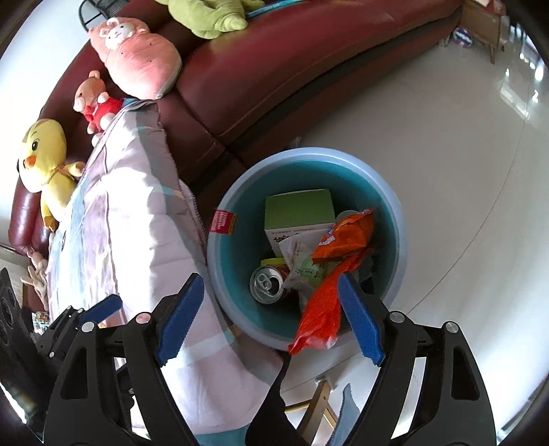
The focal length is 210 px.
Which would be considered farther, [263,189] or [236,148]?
[236,148]

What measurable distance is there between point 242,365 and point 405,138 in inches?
32.14

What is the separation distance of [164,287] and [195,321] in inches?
1.93

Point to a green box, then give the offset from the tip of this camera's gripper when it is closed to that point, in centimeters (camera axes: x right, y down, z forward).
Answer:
[299, 208], offset (3.7, -5.5, 16.0)

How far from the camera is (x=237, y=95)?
42.7cm

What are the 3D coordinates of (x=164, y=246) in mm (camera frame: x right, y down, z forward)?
(-120, 28, 215)

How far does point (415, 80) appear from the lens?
0.65 metres

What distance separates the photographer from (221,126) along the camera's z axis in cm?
44.4

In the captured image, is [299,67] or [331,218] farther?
[299,67]

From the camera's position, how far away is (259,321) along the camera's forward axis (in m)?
0.23

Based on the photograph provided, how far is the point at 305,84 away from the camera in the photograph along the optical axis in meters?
0.49

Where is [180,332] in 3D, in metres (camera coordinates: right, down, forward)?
(-0.041, 0.050, 0.079)

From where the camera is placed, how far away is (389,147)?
633 millimetres

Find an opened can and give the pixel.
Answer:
[266,283]

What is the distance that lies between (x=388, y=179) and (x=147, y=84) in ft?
2.82

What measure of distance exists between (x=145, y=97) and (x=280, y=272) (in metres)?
0.70

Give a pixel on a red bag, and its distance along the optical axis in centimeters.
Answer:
[319,316], 15.3 centimeters

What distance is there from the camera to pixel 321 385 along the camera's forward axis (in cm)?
47.2

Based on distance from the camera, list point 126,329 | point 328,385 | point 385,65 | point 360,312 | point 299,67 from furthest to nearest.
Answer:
point 385,65, point 328,385, point 299,67, point 360,312, point 126,329

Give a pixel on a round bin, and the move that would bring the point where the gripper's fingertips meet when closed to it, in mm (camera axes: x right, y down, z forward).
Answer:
(309, 153), offset (45, -119, 113)

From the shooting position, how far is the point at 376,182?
0.660 feet

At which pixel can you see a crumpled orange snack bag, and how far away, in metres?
[347, 237], 0.234 metres
